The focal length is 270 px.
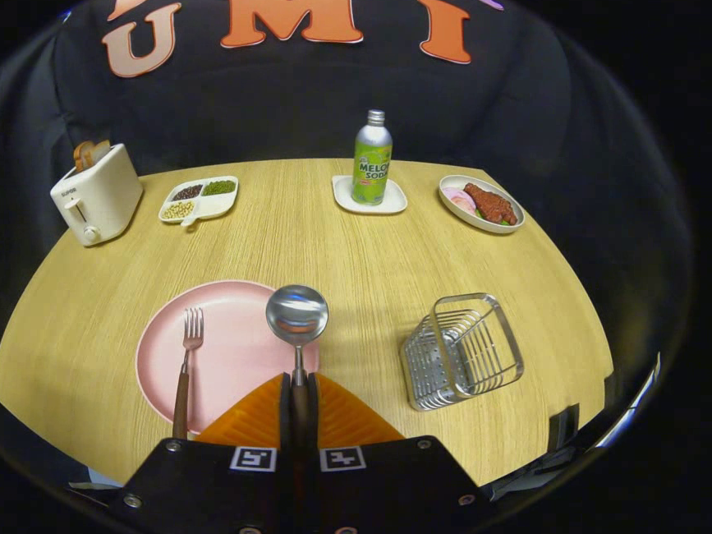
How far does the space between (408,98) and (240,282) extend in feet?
2.184

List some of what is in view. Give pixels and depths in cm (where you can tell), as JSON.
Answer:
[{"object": "fork", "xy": [186, 364], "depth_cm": 21.3}, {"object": "pink plate", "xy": [227, 347], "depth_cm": 25.8}, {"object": "wire cutlery holder", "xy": [465, 349]}, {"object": "bare table", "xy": [359, 249], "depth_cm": 40.3}, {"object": "spoon", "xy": [297, 323]}]

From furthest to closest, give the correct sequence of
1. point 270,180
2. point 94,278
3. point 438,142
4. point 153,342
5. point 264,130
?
point 438,142, point 264,130, point 270,180, point 94,278, point 153,342

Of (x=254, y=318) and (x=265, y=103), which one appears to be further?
(x=265, y=103)

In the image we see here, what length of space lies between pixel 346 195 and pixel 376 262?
19.4 centimetres

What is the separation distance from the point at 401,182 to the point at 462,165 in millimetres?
336

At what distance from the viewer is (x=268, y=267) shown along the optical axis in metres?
0.360

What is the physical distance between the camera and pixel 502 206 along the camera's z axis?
479mm

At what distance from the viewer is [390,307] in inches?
13.01

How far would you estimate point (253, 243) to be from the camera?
1.283 ft

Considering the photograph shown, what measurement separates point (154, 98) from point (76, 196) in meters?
0.482

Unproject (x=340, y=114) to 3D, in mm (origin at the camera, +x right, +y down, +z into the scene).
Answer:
(-18, -455, 599)

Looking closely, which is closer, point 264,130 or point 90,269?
point 90,269

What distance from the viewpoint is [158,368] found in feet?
0.704

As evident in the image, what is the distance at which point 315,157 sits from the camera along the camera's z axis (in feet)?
2.269

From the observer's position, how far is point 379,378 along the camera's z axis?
260 mm

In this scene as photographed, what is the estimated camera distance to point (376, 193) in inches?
18.18

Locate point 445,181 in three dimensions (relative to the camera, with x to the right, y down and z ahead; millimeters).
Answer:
(204, -210, 540)
